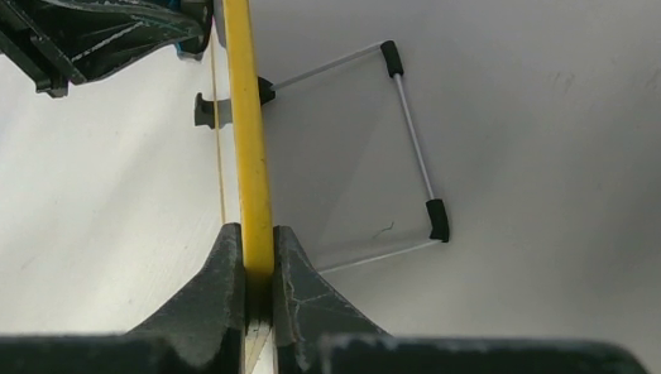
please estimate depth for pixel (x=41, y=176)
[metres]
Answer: I'd say 0.559 metres.
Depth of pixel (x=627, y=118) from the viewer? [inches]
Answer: About 12.6 inches.
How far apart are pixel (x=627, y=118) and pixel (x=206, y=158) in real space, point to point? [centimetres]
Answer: About 30.0 centimetres apart.
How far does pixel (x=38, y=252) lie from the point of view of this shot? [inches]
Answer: The camera is 20.9 inches from pixel (x=38, y=252).
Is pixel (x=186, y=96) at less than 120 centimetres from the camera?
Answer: yes
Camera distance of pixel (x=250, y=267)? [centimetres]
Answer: 10.9 centimetres, roughly.
